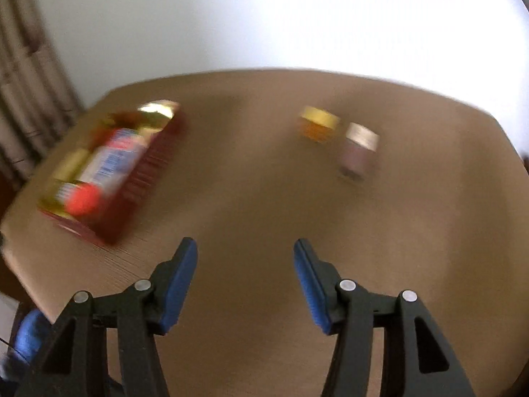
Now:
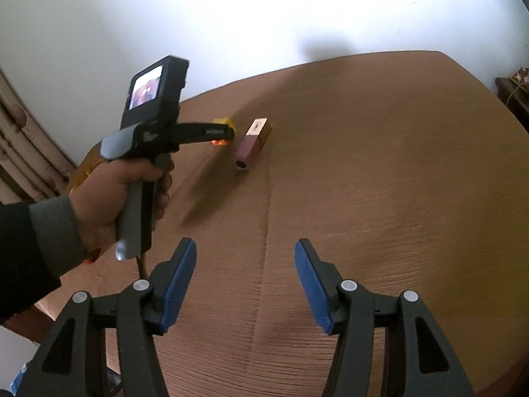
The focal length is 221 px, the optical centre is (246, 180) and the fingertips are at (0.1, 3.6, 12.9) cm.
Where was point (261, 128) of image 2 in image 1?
[373, 142]
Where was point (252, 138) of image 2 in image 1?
[362, 148]
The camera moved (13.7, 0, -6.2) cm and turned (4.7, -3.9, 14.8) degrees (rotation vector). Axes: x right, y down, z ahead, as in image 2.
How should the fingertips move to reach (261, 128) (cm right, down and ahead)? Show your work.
In image 1: (373, 142)
Lens distortion: too large to triangulate
Estimated depth: about 30.5 cm
Right of the camera = (x - centre x) * depth / focal length = (261 - 246) * 30.5 / 221 = 2.1 cm
Down from the camera = (y - centre y) * depth / focal length = (128 - 180) * 30.5 / 221 = -7.2 cm
From the fingertips = (right, down, depth) - fingertips = (2.1, -7.2, 30.5) - (0.1, 3.6, 12.9) = (2.0, -10.8, 17.6) cm
Between the fingers? no
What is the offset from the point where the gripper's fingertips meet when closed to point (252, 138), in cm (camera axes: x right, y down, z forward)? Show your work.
In image 1: (362, 148)
Lens distortion: too large to triangulate
Estimated depth: about 29.7 cm
Right of the camera = (x - centre x) * depth / focal length = (252 - 246) * 29.7 / 221 = 0.8 cm
Down from the camera = (y - centre y) * depth / focal length = (138 - 180) * 29.7 / 221 = -5.6 cm
From the fingertips = (right, down, depth) - fingertips = (0.8, -5.6, 29.7) - (0.1, 3.6, 12.9) = (0.7, -9.2, 16.8) cm
Between the fingers? no
